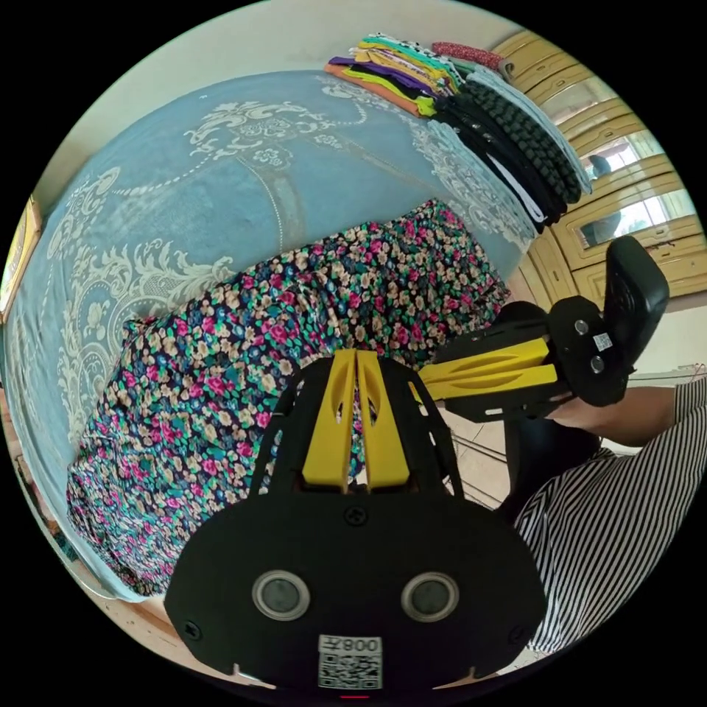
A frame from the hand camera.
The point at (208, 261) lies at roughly 17.6 centimetres from the camera.
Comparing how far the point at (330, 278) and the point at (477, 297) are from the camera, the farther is the point at (477, 297).
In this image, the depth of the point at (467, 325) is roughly 23.1 centimetres.
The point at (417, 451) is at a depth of 6.9 centimetres.
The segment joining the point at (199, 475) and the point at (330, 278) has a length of 23.9 centimetres.
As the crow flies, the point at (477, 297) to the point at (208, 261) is 31.9 centimetres.
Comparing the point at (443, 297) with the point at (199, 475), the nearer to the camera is the point at (199, 475).
